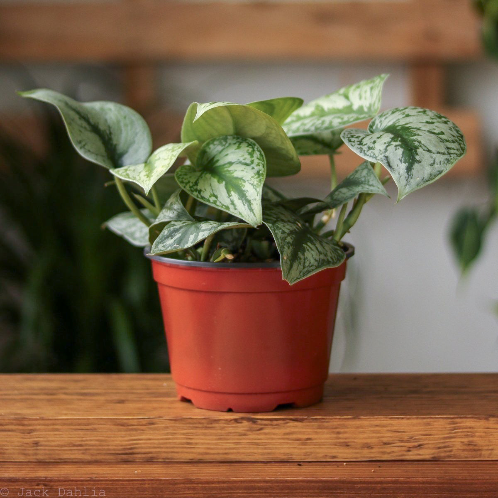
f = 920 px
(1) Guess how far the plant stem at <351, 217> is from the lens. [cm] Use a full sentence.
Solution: The distance between the lens and the plant stem at <351, 217> is 62.1 cm.
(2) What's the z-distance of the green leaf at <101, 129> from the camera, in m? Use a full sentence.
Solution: Along the camera's viewing axis, the green leaf at <101, 129> is 0.627 m out.
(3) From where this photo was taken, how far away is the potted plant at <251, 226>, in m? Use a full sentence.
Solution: In this image, the depth of the potted plant at <251, 226> is roughly 0.607 m.
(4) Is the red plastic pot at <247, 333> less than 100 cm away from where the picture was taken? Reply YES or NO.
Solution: YES
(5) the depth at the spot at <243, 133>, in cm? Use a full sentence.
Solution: Looking through the camera, the spot at <243, 133> is about 58.3 cm away.
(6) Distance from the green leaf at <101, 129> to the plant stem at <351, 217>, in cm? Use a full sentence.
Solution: The segment joining the plant stem at <351, 217> and the green leaf at <101, 129> has a length of 18.1 cm.
